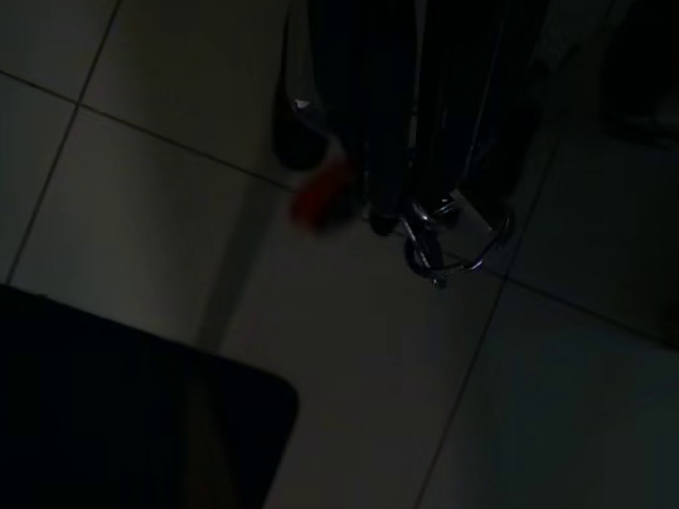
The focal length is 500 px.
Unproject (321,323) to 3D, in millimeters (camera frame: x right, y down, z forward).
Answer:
(-24, 93, 675)

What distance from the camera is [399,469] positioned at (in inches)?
27.63

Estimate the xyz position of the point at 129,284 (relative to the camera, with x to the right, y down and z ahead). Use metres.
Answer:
(-0.272, 0.038, 0.653)

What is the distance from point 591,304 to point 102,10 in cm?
76.8

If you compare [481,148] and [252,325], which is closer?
[481,148]

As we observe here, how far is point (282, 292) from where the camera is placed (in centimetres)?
66.8

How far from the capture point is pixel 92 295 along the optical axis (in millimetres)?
650

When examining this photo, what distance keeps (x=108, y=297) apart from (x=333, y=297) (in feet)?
0.95

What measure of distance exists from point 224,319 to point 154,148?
239 mm

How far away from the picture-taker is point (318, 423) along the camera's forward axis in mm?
686

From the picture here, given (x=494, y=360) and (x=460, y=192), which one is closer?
(x=460, y=192)

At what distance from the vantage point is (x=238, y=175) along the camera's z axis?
65.5 cm

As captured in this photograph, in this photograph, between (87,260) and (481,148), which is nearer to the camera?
(481,148)

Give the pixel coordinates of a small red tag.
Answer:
[324,192]

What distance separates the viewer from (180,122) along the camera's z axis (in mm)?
648

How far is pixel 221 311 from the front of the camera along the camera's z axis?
2.176 feet

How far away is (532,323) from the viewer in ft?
2.29

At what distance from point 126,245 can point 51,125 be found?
6.87 inches
